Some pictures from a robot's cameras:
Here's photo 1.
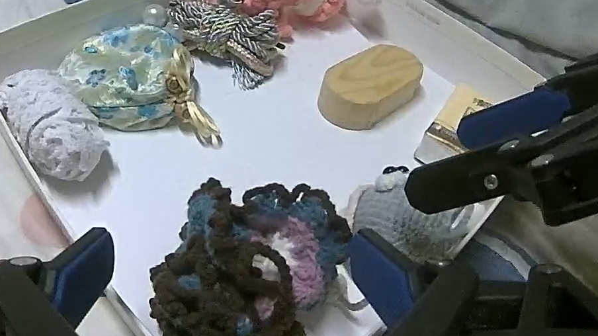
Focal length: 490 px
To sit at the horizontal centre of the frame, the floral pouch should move right.
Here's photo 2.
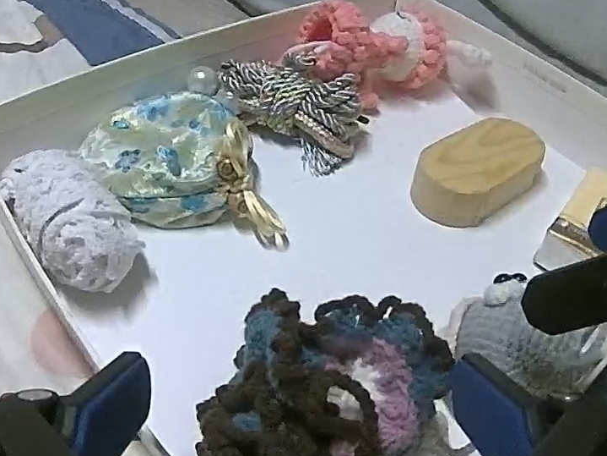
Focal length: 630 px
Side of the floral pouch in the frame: left.
